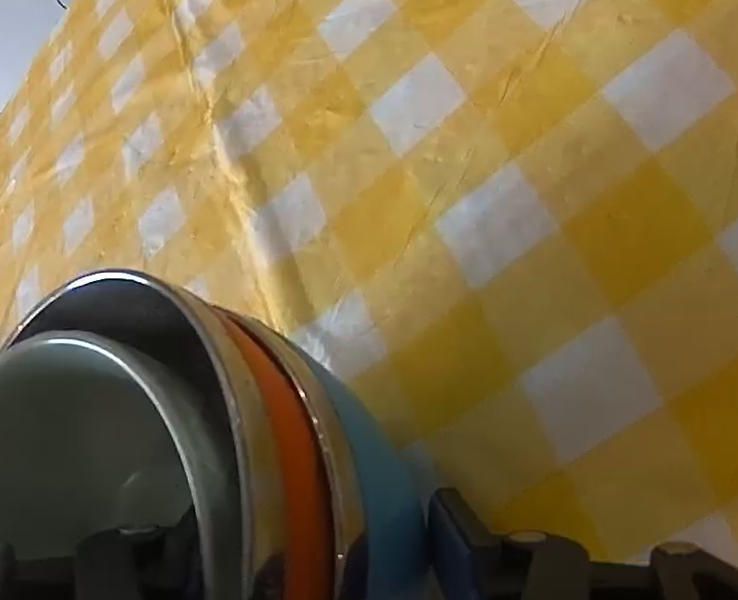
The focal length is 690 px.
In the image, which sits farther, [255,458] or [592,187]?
[592,187]

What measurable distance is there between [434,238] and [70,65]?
13.75 inches

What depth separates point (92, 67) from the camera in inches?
15.99

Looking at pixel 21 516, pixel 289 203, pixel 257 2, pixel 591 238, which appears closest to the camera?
pixel 21 516

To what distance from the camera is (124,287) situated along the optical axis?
0.138 metres

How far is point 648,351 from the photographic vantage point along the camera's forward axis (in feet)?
0.531

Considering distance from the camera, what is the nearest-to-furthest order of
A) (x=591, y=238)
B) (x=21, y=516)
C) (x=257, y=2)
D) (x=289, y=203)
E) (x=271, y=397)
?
(x=271, y=397) < (x=21, y=516) < (x=591, y=238) < (x=289, y=203) < (x=257, y=2)

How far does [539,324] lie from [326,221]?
0.090 metres

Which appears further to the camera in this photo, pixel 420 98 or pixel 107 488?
pixel 420 98

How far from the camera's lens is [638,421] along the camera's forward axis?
159 millimetres

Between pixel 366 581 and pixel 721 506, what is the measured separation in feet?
0.288

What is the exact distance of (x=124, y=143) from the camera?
34.9 centimetres

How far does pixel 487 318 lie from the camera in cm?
19.3

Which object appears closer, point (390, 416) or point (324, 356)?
point (390, 416)

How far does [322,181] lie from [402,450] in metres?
0.102

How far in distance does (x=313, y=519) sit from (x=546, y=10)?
0.569ft

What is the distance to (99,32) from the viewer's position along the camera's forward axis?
0.417m

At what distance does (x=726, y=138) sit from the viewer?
6.30 inches

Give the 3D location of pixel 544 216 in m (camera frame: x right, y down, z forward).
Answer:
(0.049, -0.023, 0.189)

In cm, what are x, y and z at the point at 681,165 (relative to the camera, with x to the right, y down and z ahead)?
(8.2, -3.6, 16.7)

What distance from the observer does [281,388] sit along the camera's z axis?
118mm

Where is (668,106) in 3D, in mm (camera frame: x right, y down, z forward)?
(82, -53, 172)

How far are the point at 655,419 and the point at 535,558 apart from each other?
8.1cm
